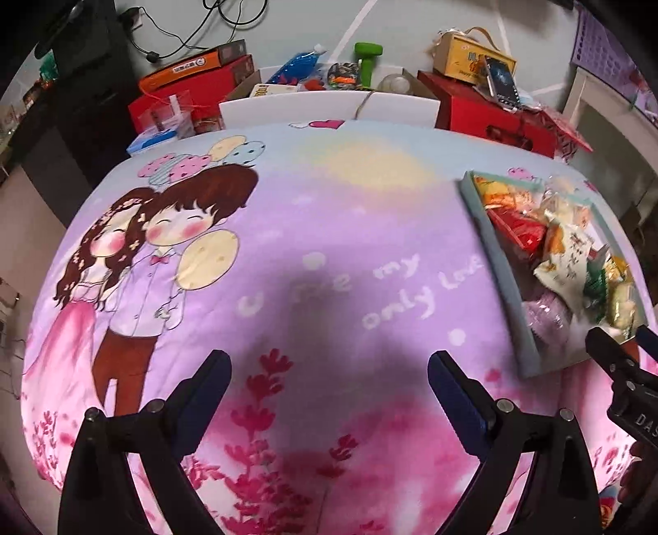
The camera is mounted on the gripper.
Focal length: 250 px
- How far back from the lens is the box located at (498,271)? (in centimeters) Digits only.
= 19.4
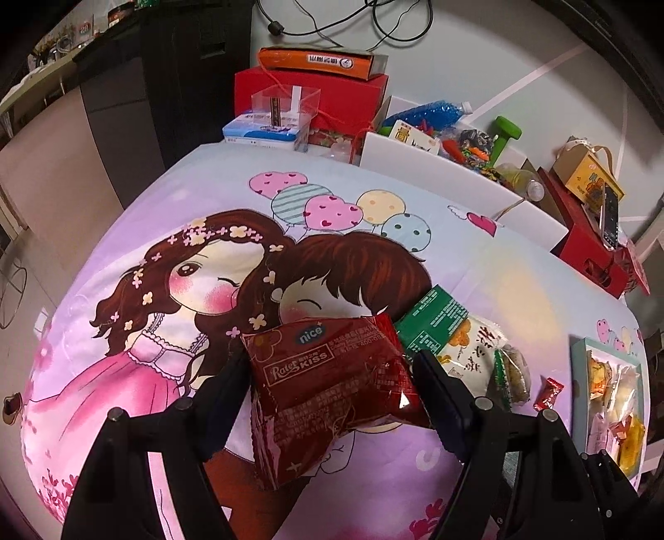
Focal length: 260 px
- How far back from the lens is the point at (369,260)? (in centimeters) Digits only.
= 24.3
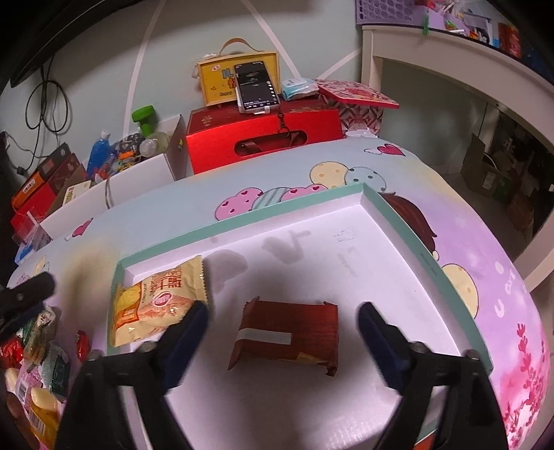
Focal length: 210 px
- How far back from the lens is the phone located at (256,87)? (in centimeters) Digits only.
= 35.7
